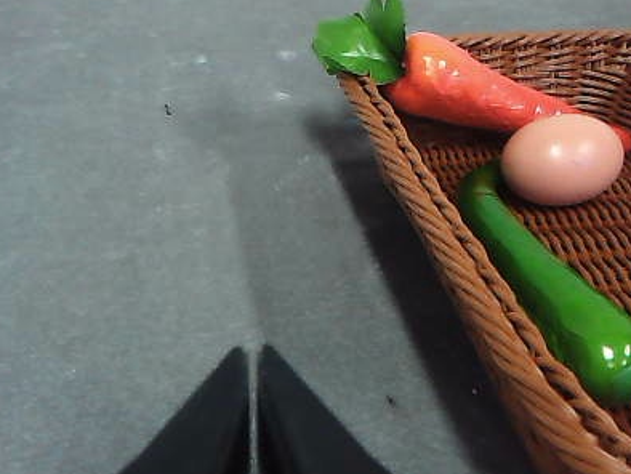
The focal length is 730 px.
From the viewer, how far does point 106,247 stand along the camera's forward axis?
0.35 m

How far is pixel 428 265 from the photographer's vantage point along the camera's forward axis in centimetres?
35.1

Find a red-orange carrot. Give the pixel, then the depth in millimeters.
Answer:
[468, 87], 376 millimeters

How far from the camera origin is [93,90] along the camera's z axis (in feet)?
1.61

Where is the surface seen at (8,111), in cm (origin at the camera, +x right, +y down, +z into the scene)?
(-20.0, -8.2, 45.8)

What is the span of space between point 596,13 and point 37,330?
57.4cm

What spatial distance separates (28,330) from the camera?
29.9 centimetres

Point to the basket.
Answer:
(481, 337)

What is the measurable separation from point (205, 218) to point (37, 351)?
0.11 m

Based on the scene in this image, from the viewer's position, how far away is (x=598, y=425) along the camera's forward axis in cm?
19.6

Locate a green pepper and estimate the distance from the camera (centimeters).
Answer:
(554,303), 27.1 centimeters

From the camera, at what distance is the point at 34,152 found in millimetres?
417

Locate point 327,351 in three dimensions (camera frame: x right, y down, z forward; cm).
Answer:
(0.5, 4.7, 30.2)

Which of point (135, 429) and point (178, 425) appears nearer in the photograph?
point (178, 425)

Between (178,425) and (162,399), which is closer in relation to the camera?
(178,425)

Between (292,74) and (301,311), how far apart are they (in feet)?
0.84

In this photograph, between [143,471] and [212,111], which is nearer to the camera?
[143,471]

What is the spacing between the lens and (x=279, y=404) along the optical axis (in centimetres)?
10.0

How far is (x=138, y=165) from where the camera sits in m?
0.41

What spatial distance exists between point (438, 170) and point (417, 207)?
0.13 meters
